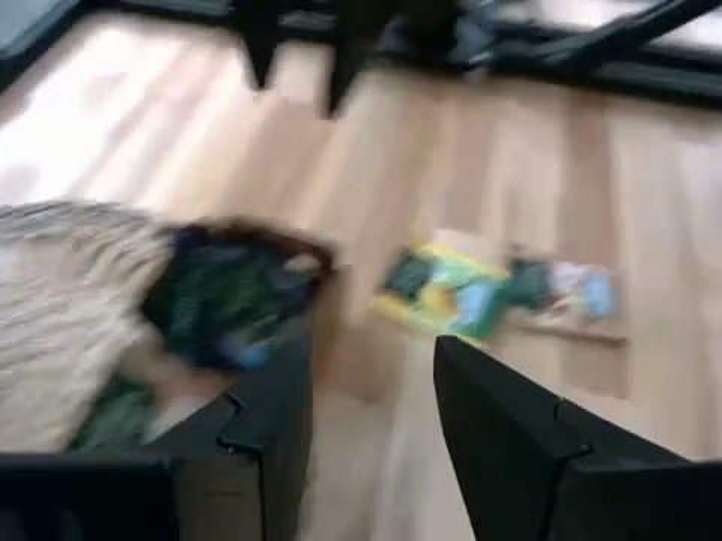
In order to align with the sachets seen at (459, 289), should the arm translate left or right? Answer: right
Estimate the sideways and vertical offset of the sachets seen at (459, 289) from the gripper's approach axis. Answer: 2.7 inches right, 2.5 inches down
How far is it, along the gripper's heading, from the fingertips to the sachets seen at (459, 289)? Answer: 8.1 inches
